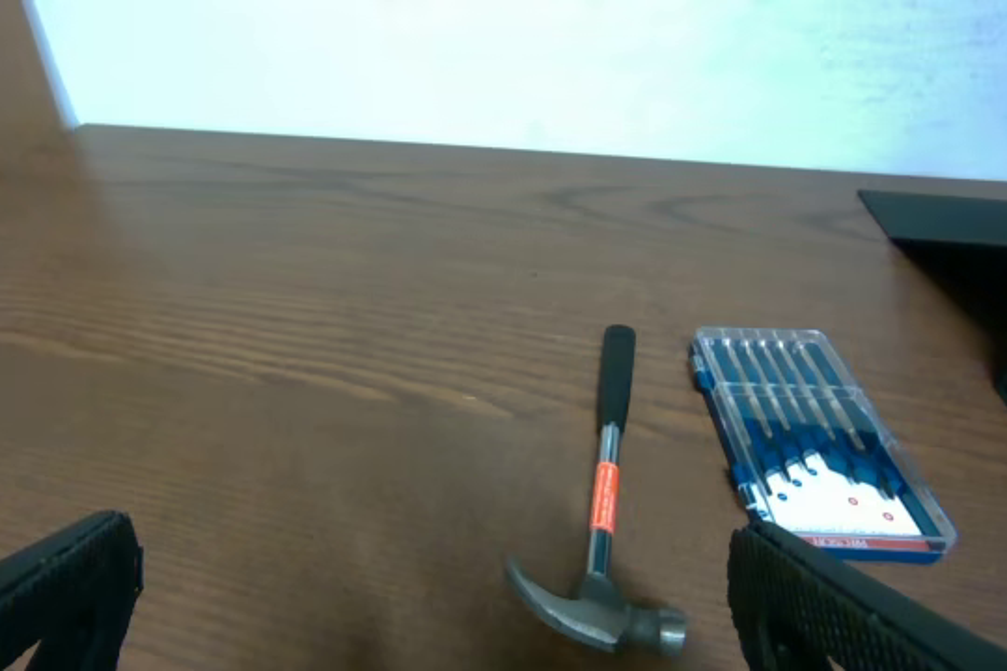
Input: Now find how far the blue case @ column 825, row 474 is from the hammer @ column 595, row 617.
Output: 13.4 cm.
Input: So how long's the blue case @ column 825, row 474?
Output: 13.2 cm.
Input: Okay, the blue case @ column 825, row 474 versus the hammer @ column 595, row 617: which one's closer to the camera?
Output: The hammer.
